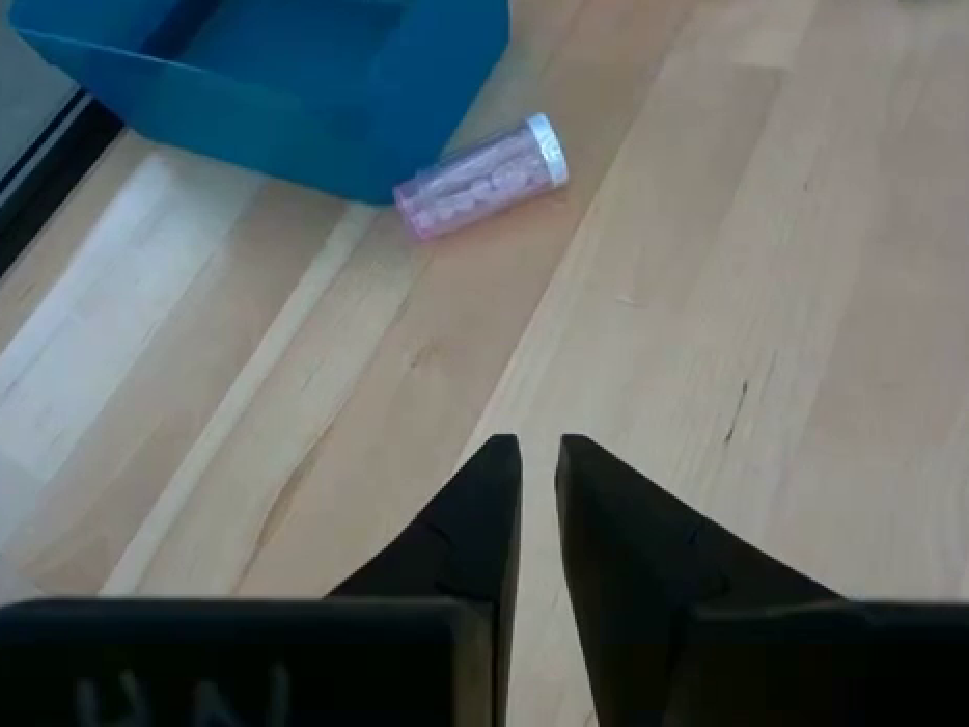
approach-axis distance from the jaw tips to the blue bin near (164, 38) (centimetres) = 26.8
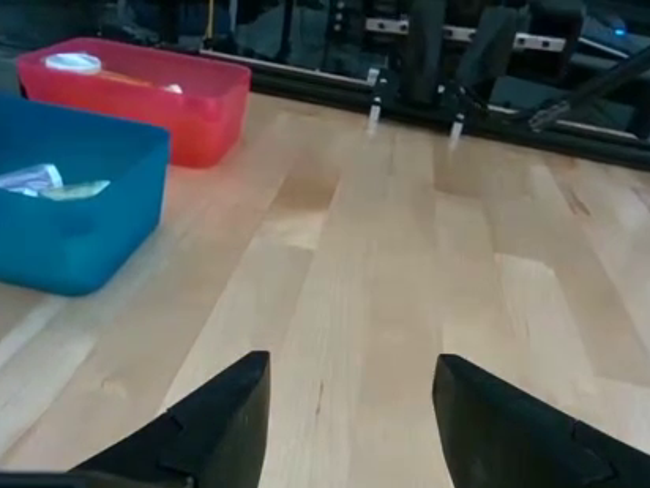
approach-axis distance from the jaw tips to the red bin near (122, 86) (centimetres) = 36.7
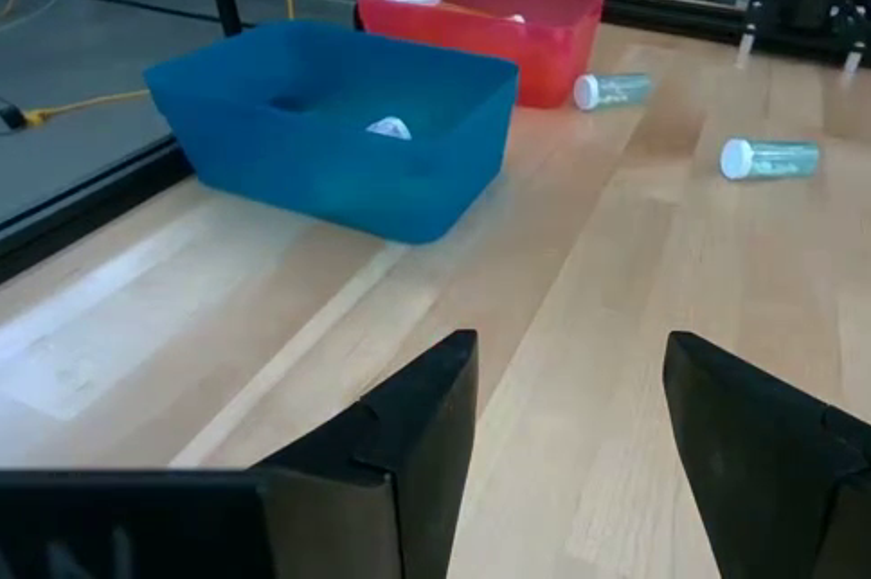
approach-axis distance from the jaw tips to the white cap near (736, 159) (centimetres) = 29.5
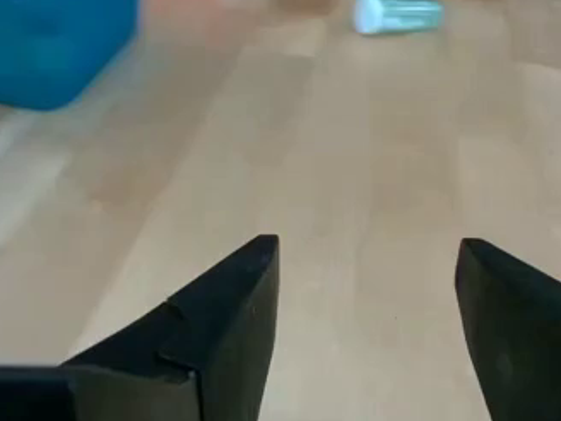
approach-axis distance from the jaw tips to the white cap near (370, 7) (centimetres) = 31.1
